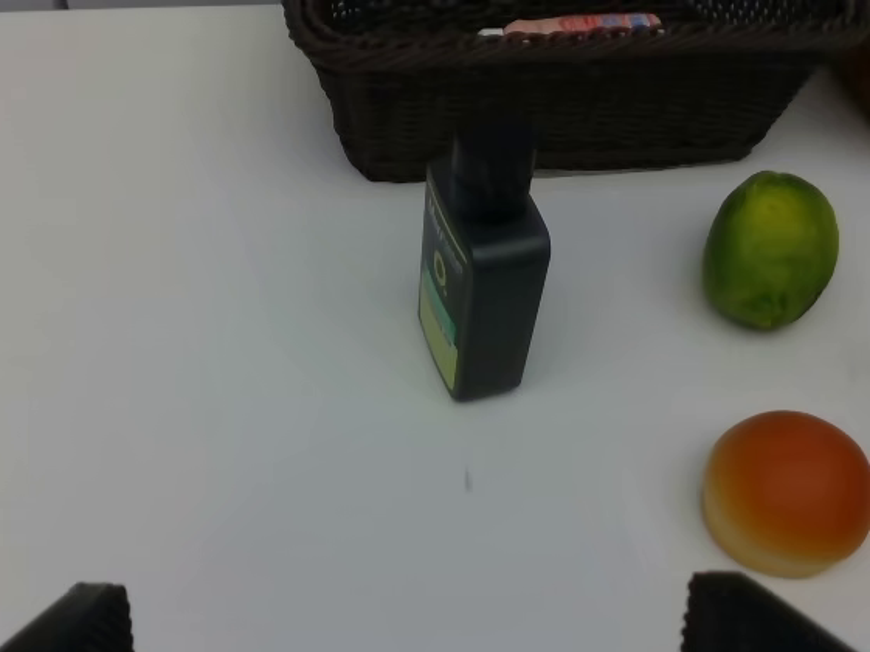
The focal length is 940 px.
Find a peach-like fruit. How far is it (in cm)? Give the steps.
Pixel: (787, 491)
Edges: (785, 412), (785, 576)
Size in the image = 576 - 412 = 164 px
Physical size: about 6.4 cm
Depth = focal length * physical size / size in the image = 940 * 6.4 / 164 = 36.7 cm
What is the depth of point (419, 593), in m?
0.380
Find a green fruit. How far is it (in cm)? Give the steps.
Pixel: (771, 247)
Edges: (735, 323), (805, 181)
Size in the image = sqrt((805 - 735)^2 + (323 - 181)^2) = 158 px
Physical size: about 7.2 cm
Depth = focal length * physical size / size in the image = 940 * 7.2 / 158 = 42.8 cm
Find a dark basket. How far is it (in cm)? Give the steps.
Pixel: (560, 92)
Edges: (324, 91), (797, 91)
Size in the image = 797 - 324 = 473 px
Physical size: about 24.0 cm
Depth = focal length * physical size / size in the image = 940 * 24.0 / 473 = 47.7 cm
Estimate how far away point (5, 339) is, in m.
0.454
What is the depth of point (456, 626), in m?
0.372
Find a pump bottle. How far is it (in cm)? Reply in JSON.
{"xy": [483, 264], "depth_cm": 35.2}
